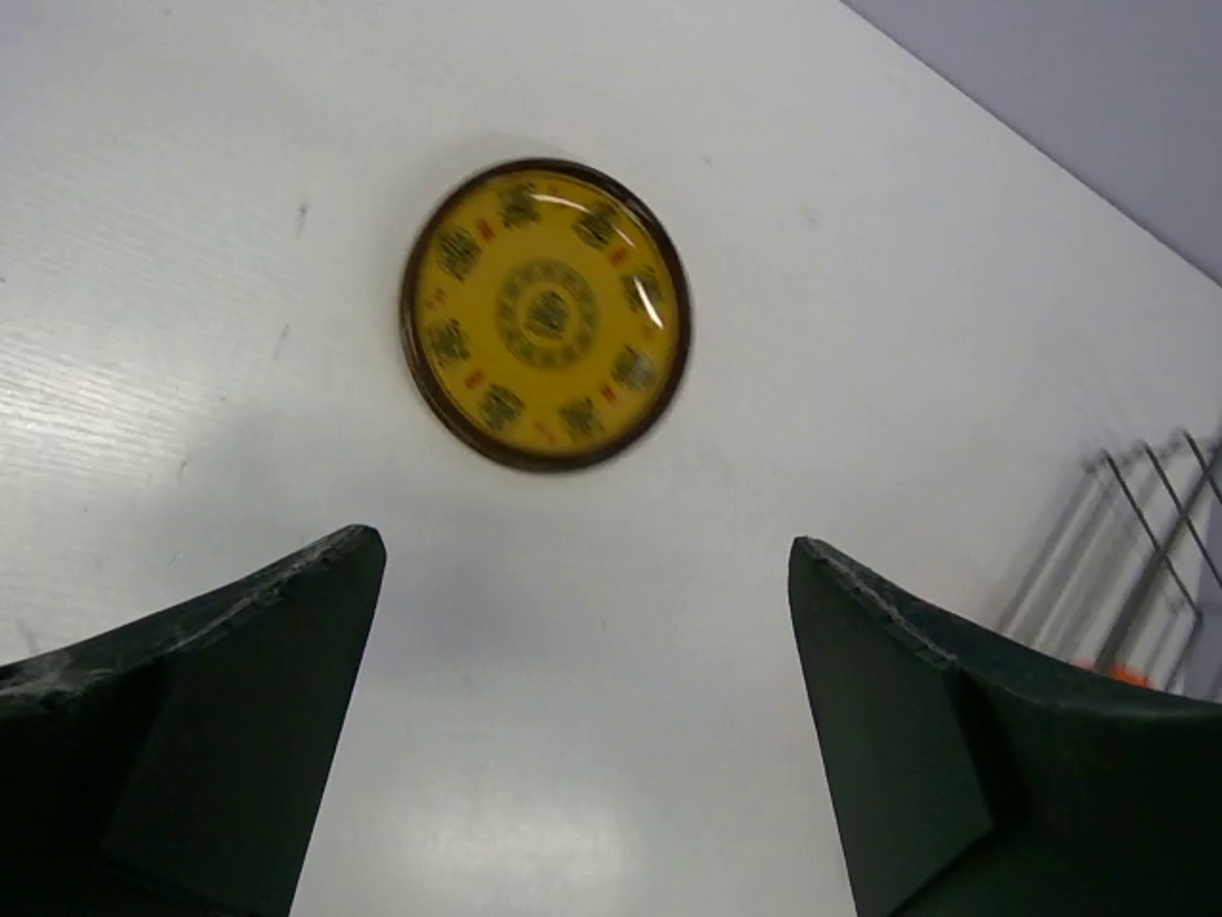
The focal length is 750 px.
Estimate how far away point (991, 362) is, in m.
0.545
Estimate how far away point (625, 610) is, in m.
0.406
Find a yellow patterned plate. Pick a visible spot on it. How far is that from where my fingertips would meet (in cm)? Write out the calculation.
Where the fingertips would meet: pixel (580, 549), depth ≈ 14.9 cm
Yellow patterned plate: pixel (545, 287), depth ≈ 37.5 cm
Forward = object depth - fingertip depth = 37.5 - 14.9 = 22.6 cm
Right of the fingertips ≈ -2.7 cm
Down from the fingertips ≈ -10.6 cm
Straight-line distance = √(forward² + right² + down²) = √(22.6² + (-2.7)² + (-10.6)²) = 25.1 cm
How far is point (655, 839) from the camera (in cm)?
41.6
